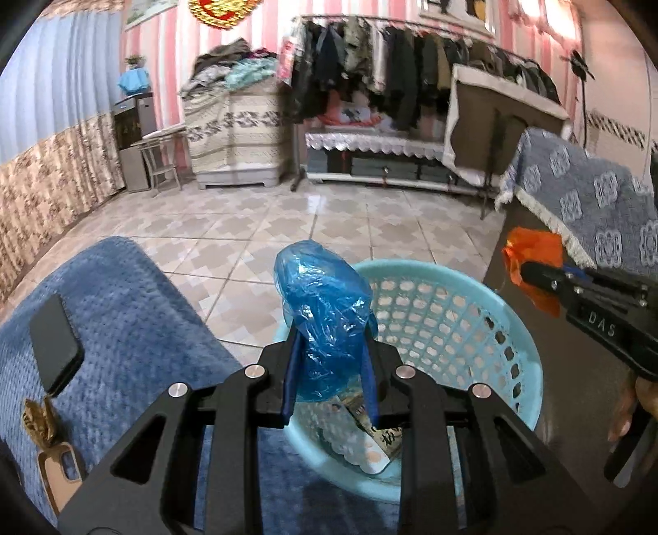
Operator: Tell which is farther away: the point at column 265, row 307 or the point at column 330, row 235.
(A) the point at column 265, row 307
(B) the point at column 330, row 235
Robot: B
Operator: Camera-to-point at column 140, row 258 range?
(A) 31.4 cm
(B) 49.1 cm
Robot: A
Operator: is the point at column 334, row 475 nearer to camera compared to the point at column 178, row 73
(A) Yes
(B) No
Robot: A
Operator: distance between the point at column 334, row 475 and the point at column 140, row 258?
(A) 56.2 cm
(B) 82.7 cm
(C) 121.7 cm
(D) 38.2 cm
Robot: D
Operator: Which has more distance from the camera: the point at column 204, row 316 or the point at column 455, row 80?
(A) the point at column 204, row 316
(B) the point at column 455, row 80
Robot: B
